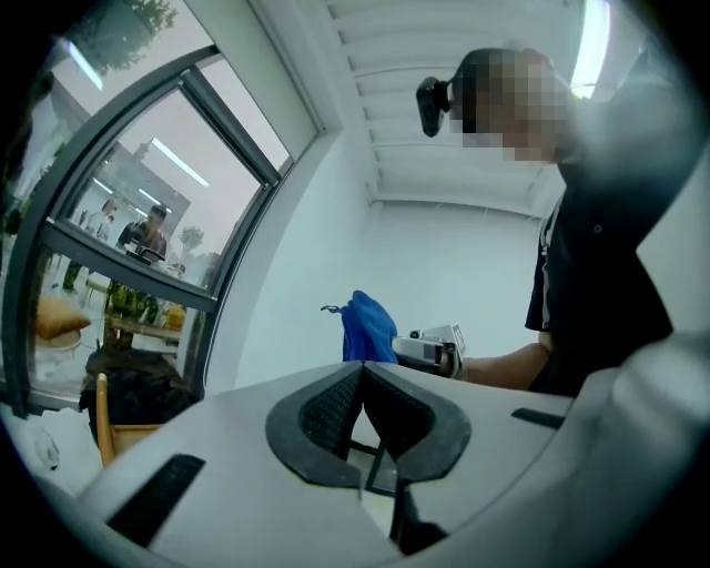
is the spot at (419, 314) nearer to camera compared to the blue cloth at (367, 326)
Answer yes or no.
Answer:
no
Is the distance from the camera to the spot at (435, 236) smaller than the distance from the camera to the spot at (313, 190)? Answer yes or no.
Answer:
no
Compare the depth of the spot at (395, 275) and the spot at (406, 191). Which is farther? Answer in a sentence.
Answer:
As for the spot at (395, 275) and the spot at (406, 191), the farther away is the spot at (406, 191).
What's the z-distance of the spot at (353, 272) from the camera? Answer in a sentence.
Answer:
Relative to the camera, the spot at (353, 272) sits at a depth of 1.64 meters.
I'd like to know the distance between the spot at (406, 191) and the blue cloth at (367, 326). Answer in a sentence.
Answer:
The vector from the spot at (406, 191) to the blue cloth at (367, 326) has a length of 2.11 meters.
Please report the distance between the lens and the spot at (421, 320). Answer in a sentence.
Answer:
Measured from the camera, the spot at (421, 320) is 1.36 meters away.
